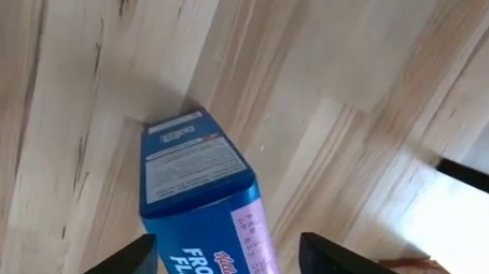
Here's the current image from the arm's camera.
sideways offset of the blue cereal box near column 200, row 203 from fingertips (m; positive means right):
-0.010
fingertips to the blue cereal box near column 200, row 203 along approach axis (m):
0.014
